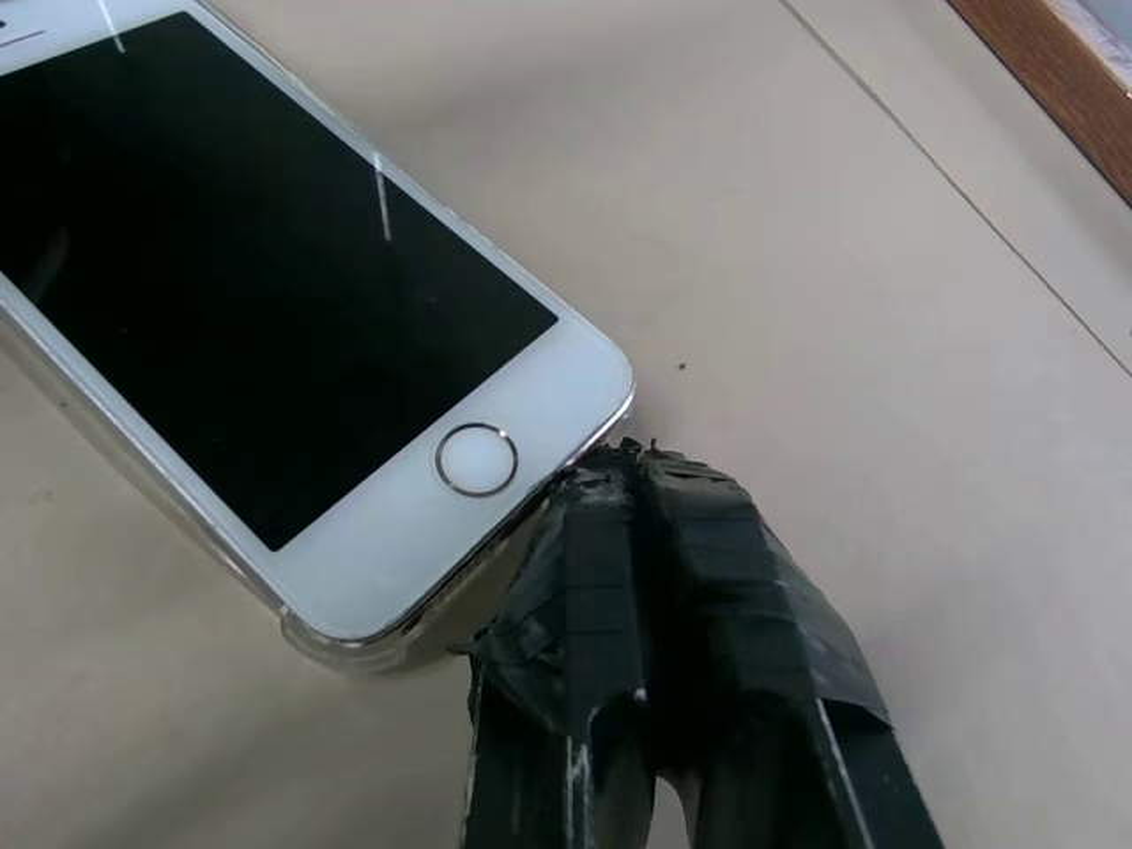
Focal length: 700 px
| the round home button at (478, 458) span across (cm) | 1.1 |
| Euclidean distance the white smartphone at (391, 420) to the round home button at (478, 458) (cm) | 1.3 |
